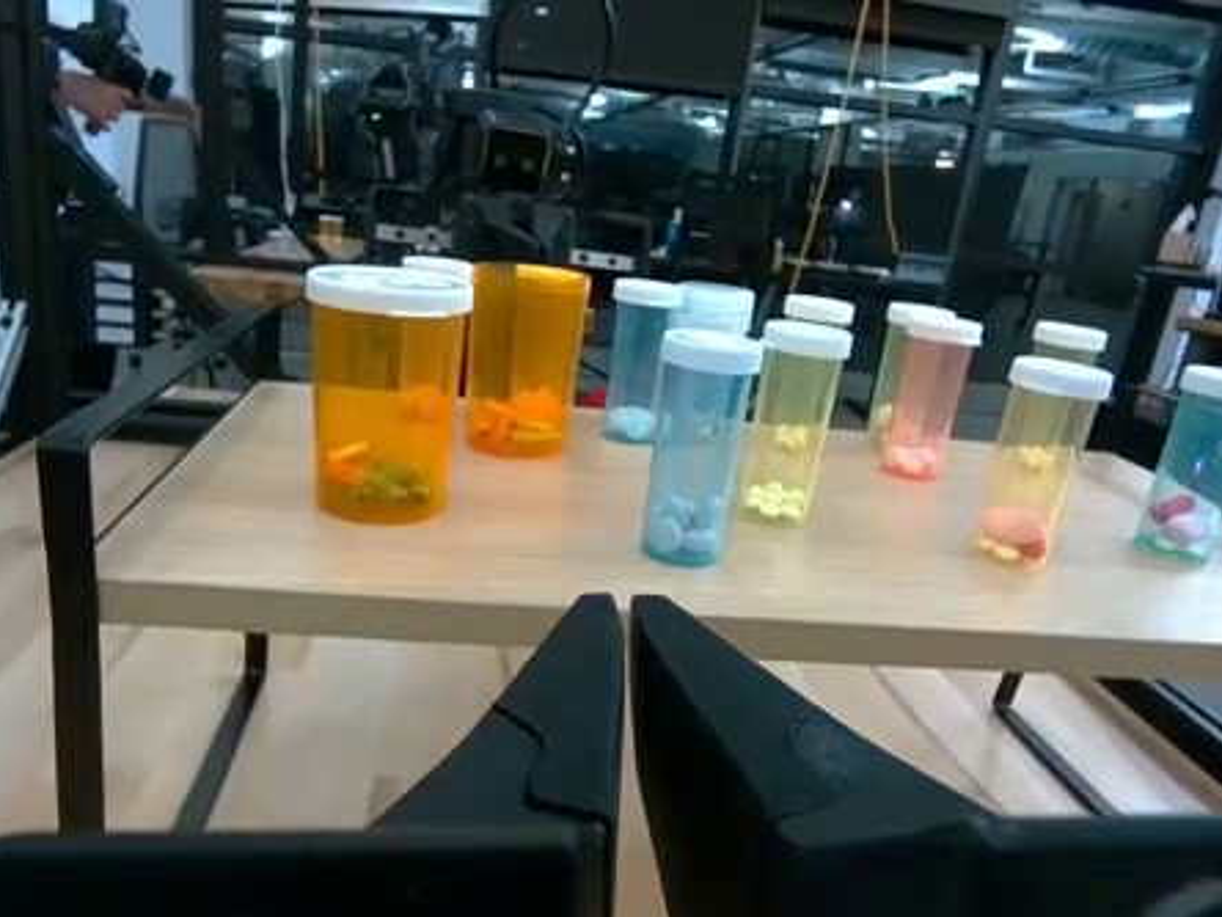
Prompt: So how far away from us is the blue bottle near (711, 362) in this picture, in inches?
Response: approximately 8.9 in

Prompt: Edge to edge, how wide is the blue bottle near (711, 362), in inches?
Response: approximately 0.9 in

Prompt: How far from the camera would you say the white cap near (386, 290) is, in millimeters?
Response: approximately 236 mm

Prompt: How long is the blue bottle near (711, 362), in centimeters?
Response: approximately 6.5 cm

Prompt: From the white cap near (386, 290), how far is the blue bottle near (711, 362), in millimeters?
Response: approximately 87 mm

